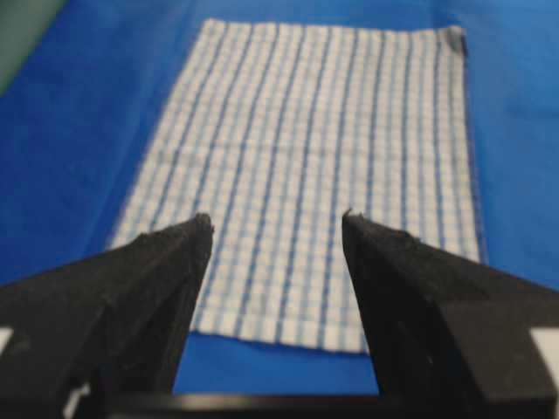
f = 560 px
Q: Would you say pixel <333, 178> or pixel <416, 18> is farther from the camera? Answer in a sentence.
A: Ranking pixel <333, 178> and pixel <416, 18> by depth, the farther comes out as pixel <416, 18>.
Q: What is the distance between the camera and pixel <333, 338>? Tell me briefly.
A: In camera coordinates, pixel <333, 338> has a depth of 35.2 cm.
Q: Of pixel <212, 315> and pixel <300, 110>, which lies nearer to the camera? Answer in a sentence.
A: When pixel <212, 315> and pixel <300, 110> are compared by distance to the camera, the closer is pixel <212, 315>.
